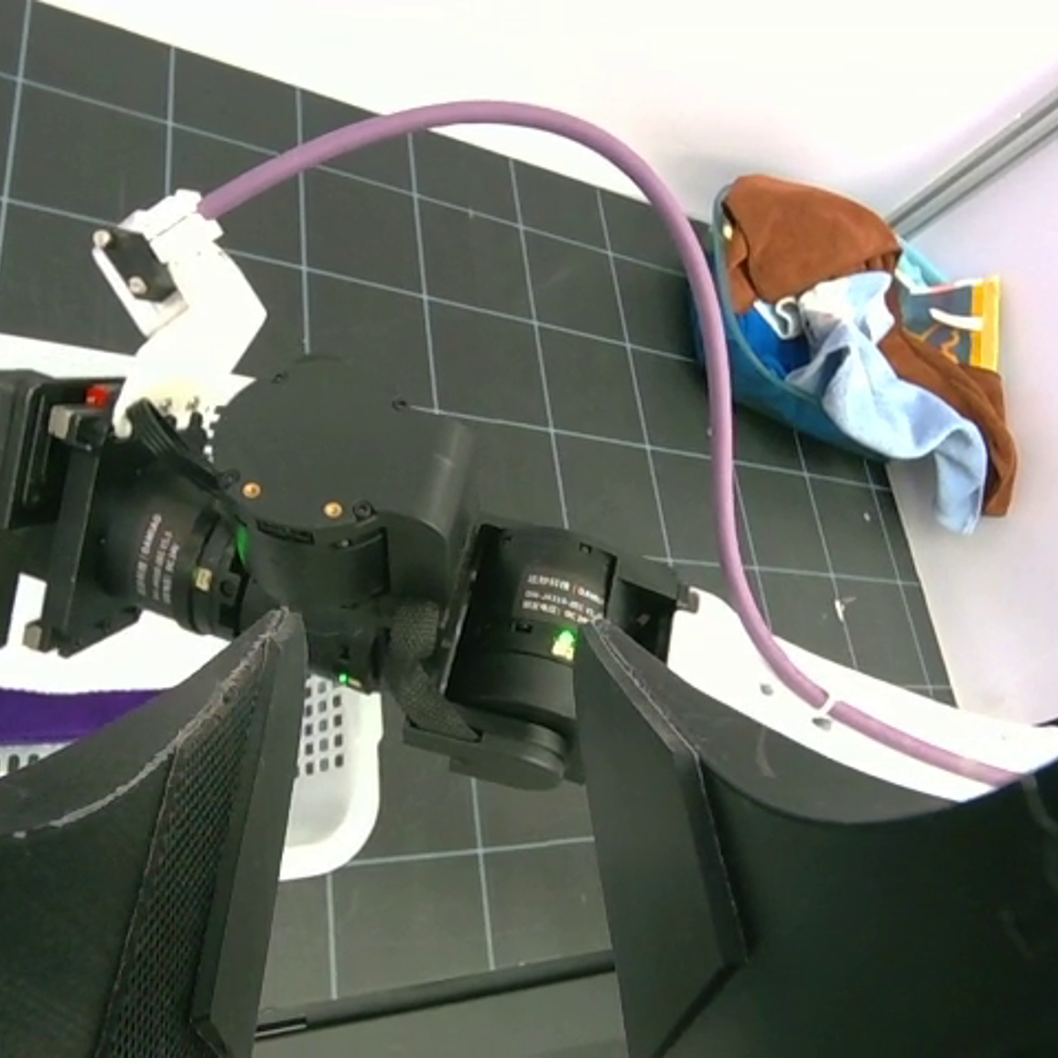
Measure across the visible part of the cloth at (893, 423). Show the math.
True span ≈ 29.6 cm
Edges: (815, 287), (957, 533)
Span in pixels = sqrt((957 - 815)^2 + (533 - 287)^2) = 284 px
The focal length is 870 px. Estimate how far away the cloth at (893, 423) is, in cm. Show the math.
Depth = focal length * true span / span in pixels = 870 * 29.6 / 284 = 90.7 cm
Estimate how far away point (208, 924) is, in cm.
9.1
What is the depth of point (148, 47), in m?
0.674
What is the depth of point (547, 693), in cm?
26.8
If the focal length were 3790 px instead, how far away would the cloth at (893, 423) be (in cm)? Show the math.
Depth = focal length * true span / span in pixels = 3790 * 29.6 / 284 = 395.0 cm
